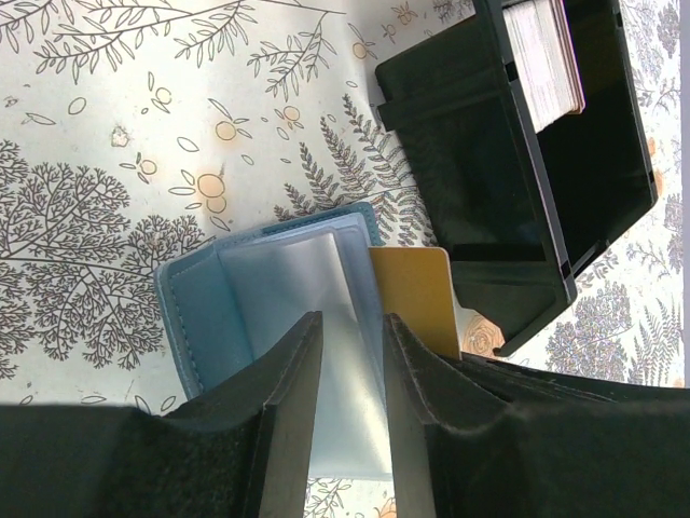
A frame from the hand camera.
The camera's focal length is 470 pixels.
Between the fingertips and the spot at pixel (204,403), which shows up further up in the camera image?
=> the fingertips
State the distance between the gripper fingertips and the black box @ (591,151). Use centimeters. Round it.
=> 21
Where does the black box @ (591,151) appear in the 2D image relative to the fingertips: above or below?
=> above
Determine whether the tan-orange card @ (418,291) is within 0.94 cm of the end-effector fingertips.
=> nope
